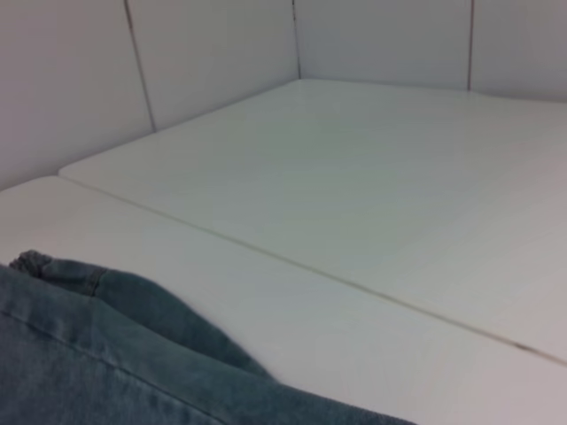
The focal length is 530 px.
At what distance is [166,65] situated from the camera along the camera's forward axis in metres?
0.939

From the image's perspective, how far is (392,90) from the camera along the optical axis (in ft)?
3.482

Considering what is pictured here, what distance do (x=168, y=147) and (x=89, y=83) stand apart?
153mm

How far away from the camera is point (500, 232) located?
51.6 centimetres

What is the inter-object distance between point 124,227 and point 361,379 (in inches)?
14.33

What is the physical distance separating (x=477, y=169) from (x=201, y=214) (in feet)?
1.119

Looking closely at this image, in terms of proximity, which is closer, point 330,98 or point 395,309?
point 395,309

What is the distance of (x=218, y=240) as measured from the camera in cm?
56.4

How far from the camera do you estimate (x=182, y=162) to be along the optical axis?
80.7cm

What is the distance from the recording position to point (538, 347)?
1.214 ft

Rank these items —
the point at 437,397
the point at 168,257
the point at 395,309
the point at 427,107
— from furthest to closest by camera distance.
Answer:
the point at 427,107
the point at 168,257
the point at 395,309
the point at 437,397

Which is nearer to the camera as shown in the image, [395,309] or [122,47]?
[395,309]

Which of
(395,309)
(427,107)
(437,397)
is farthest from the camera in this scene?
(427,107)

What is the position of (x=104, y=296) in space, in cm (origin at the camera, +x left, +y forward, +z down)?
(15.4, 45.3, 6.9)

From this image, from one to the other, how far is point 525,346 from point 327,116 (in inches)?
25.24

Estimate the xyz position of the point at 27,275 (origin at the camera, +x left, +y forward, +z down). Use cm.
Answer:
(23.6, 48.7, 5.6)

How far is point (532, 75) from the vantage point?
2.954ft

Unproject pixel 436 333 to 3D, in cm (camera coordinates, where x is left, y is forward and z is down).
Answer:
(-10.7, 39.4, 8.7)

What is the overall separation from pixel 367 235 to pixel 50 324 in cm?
29.8

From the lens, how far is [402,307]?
426 millimetres

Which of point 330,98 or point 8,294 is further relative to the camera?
point 330,98

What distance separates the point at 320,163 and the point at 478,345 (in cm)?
40.8

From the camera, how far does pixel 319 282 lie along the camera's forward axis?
471 millimetres
